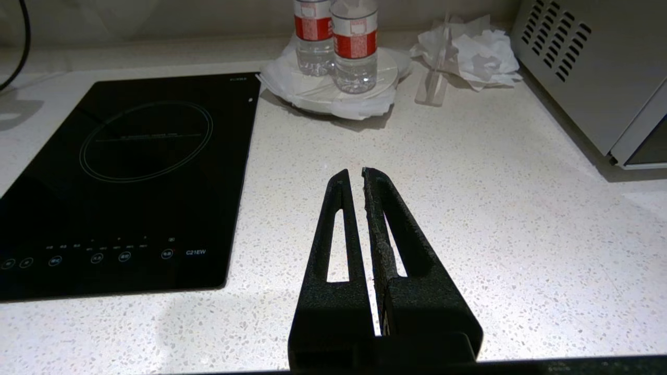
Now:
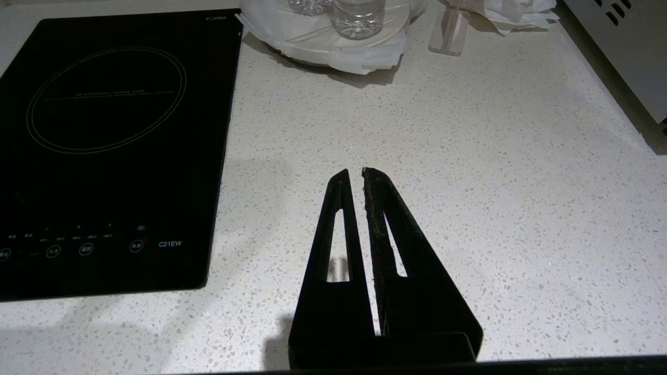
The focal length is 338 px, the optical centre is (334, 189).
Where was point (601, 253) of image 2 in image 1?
[564, 260]
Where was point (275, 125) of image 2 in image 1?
[286, 160]
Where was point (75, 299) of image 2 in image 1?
[112, 297]
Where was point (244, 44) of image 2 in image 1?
[261, 98]
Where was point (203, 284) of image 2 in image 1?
[222, 285]
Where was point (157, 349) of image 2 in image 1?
[181, 338]
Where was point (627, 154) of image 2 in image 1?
[584, 182]
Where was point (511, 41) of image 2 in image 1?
[483, 95]
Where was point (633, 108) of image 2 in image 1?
[587, 146]
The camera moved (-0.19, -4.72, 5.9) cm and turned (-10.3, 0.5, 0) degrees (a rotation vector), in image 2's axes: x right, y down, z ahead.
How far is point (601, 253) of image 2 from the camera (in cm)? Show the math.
In image 1: (564, 260)
Lens distortion: small
Without the rotation = (564, 260) rotated by (10.3, -0.5, 0) degrees = (555, 198)
Parallax in y = 198 - 253 = -55 px
Pixels from centre = 198 - 189 = 9 px
Depth = (focal length · move down - pixels from centre · move ahead) / parallax = (338 · (-4.72) - 9 · 5.9) / (-55) = (-1595.36 - 53.1) / (-55) = -1648.46 / (-55) = 30.0 cm
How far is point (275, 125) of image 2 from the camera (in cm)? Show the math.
In image 1: (286, 160)
Lens distortion: small
Without the rotation = (286, 160) rotated by (10.3, -0.5, 0) degrees = (281, 97)
Parallax in y = 97 - 125 = -28 px
Pixels from centre = 97 - 189 = -92 px
Depth = (focal length · move down - pixels from centre · move ahead) / parallax = (338 · (-4.72) - (-92) · 5.9) / (-28) = (-1595.36 - (-542.8)) / (-28) = -1052.56 / (-28) = 37.6 cm
